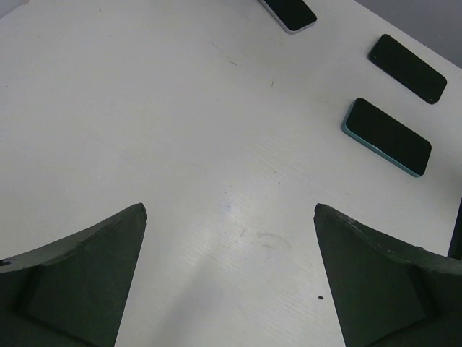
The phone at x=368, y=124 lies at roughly 43cm from the camera.
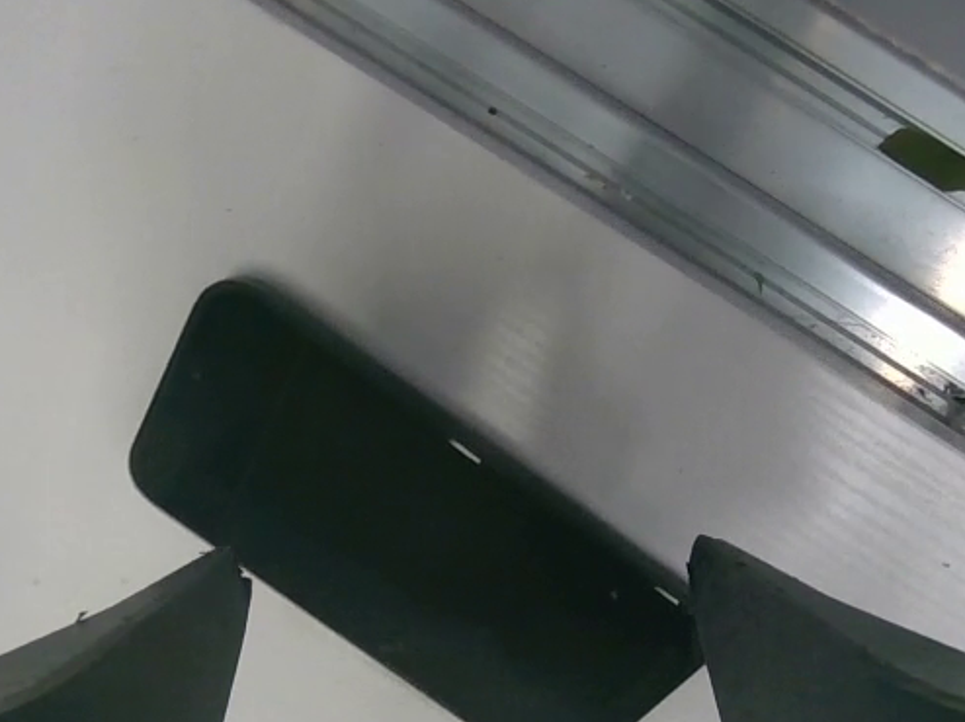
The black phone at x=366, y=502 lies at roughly 19cm from the camera.
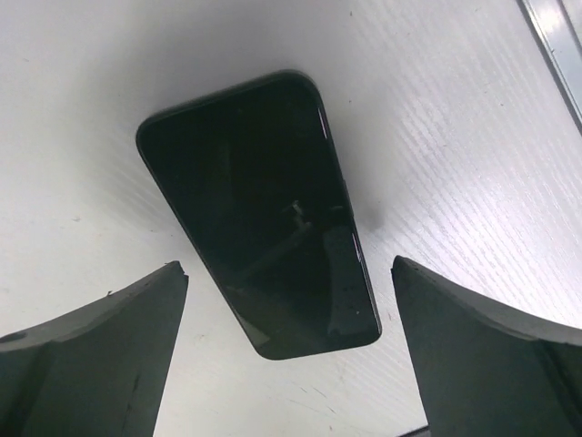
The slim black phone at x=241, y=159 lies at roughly 13cm from the camera.
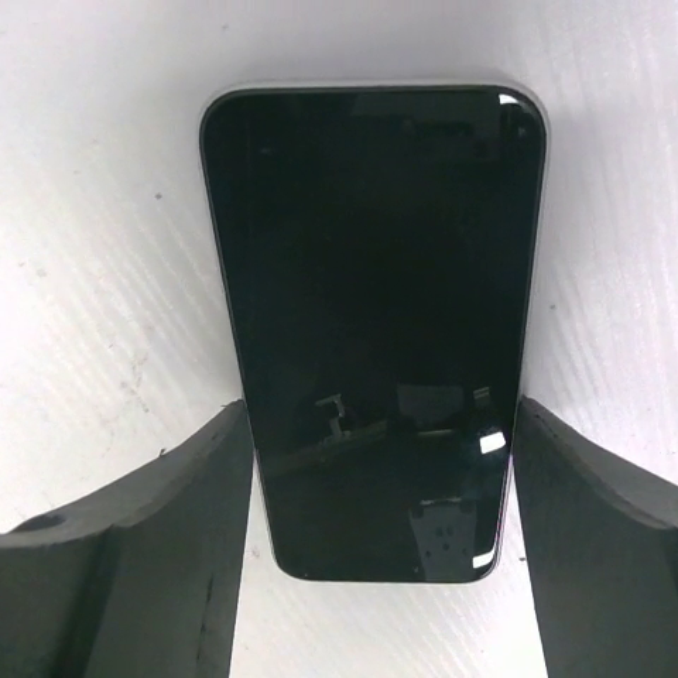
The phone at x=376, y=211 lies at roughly 12cm from the camera.
